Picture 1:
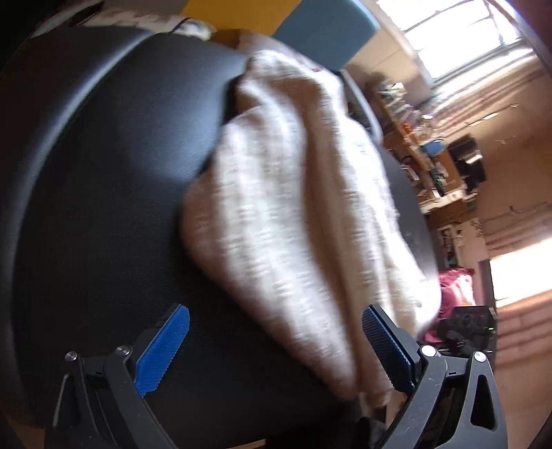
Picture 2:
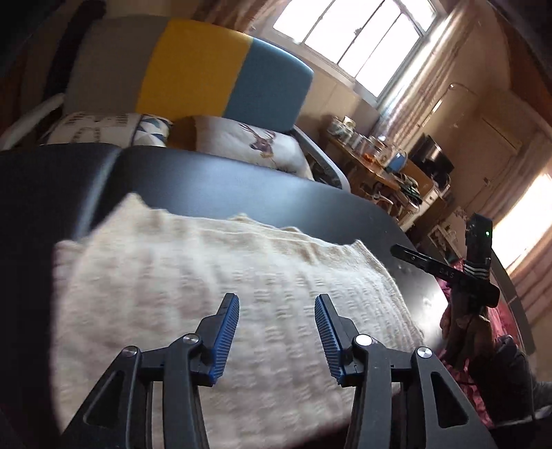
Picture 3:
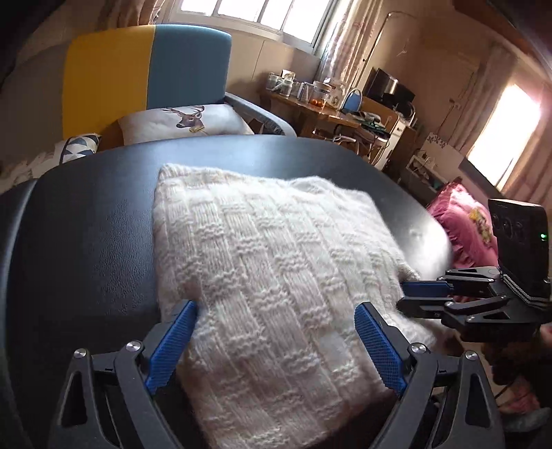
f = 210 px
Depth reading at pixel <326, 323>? 121 millimetres
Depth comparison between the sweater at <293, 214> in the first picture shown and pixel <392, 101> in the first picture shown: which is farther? Pixel <392, 101> in the first picture shown
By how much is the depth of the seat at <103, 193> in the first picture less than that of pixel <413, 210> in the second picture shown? 1473 millimetres
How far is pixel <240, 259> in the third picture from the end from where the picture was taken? 137 millimetres
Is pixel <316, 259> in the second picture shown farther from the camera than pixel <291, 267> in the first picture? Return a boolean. True
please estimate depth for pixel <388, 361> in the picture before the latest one 62 millimetres
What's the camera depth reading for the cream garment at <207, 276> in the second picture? 205 millimetres
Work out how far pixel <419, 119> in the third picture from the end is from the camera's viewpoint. 957 millimetres
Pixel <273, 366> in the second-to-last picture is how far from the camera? 174 millimetres
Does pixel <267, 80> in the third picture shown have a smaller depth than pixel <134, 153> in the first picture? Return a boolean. False
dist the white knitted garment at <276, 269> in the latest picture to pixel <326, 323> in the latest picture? 45 millimetres
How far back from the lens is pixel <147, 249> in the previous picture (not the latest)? 197 millimetres
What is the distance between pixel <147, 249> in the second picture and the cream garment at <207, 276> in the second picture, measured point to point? 73 millimetres
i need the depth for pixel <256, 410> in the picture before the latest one 137 millimetres
